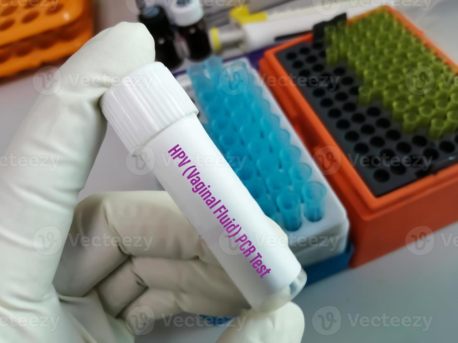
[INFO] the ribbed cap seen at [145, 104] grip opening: 2.2 centimetres
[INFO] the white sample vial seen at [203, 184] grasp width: 1.8 centimetres
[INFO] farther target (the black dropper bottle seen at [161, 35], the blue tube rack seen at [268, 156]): the black dropper bottle
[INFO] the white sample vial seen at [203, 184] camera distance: 13.1 centimetres
